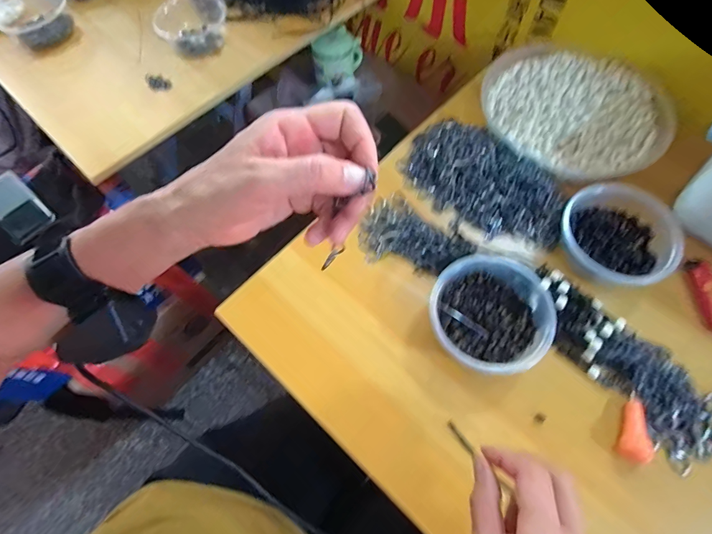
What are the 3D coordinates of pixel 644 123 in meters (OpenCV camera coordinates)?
(0.357, -0.178, 0.458)

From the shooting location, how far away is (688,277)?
1.282 ft

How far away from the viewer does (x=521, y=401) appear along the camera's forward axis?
354 mm

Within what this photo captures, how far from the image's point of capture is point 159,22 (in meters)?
0.57

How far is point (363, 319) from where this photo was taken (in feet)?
1.27

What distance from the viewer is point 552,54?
0.51 m

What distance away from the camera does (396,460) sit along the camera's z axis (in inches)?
12.74

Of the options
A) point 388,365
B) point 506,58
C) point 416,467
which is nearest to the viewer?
point 416,467

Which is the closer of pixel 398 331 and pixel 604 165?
pixel 398 331

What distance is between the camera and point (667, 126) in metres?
0.45

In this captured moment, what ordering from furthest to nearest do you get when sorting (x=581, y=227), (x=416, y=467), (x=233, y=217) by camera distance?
(x=581, y=227) → (x=416, y=467) → (x=233, y=217)

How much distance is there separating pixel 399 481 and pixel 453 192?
0.31 m

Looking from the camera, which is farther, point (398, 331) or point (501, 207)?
point (501, 207)

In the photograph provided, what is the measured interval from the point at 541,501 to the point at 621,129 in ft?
1.47

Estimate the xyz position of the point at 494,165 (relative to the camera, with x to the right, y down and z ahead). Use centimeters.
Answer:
(16.2, -11.8, 43.3)

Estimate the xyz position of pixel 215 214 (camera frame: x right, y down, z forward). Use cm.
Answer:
(-8.3, -3.1, 21.8)

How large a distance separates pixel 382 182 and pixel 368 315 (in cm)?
17.7

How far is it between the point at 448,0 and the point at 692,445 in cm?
67.7

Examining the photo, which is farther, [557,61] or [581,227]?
[557,61]

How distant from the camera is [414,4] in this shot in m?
0.65

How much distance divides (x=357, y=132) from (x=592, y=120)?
16.04 inches

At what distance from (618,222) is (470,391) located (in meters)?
0.25

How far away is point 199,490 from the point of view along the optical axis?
1.268 feet
